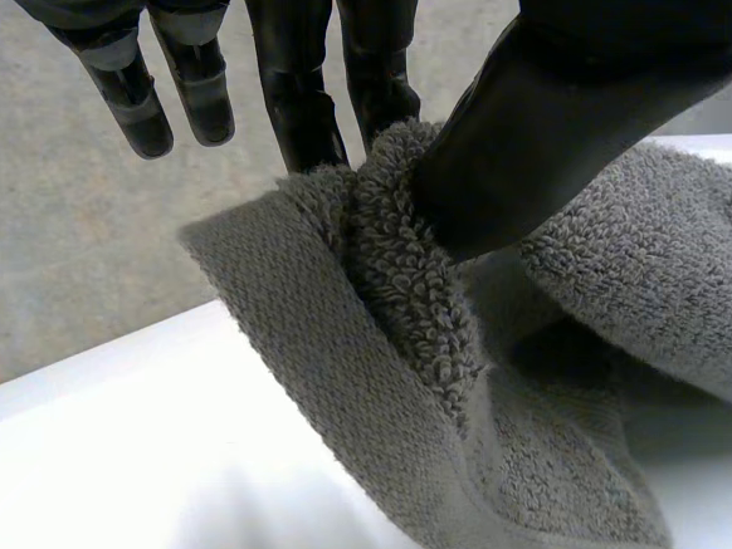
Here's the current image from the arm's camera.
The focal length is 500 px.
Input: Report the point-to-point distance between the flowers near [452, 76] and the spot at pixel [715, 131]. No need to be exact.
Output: I can't see the flowers here.
